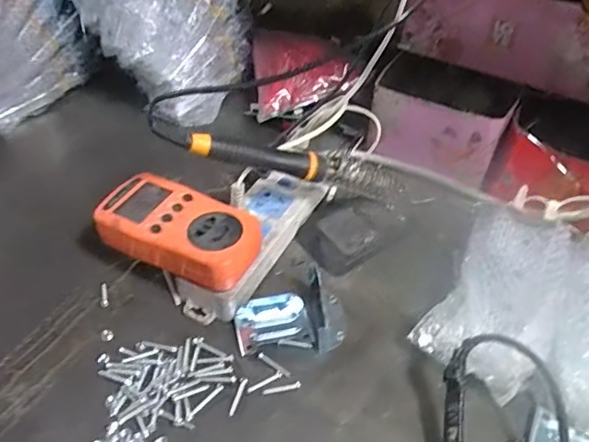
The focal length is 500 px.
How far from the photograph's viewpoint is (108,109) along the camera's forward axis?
2.001ft

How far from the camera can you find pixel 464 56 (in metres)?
0.53

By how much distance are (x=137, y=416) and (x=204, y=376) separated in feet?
0.17

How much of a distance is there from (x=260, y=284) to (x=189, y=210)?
0.09m

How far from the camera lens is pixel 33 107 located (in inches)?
23.99

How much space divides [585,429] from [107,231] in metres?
0.37

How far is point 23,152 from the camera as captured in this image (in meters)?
0.56

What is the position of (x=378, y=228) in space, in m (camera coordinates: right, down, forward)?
(0.079, 0.007, 0.476)

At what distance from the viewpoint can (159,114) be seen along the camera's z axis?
23.67 inches

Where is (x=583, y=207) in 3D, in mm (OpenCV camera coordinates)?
(261, -12, 463)

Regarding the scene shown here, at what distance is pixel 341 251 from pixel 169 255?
0.16 metres

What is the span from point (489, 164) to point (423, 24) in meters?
0.17

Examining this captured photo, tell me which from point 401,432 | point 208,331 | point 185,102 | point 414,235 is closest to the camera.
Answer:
point 401,432

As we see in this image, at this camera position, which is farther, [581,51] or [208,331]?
[581,51]

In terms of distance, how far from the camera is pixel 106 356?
374 millimetres

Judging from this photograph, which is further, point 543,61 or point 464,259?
point 543,61

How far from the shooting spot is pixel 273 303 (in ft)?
1.34

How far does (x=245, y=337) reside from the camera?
389 millimetres

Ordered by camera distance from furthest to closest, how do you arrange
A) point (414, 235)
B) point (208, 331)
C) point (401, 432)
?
1. point (414, 235)
2. point (208, 331)
3. point (401, 432)

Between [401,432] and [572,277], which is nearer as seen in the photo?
[401,432]

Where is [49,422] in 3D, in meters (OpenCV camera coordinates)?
(-0.168, 0.138, 0.338)

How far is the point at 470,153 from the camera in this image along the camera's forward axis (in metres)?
0.50

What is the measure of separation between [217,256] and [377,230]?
176 millimetres
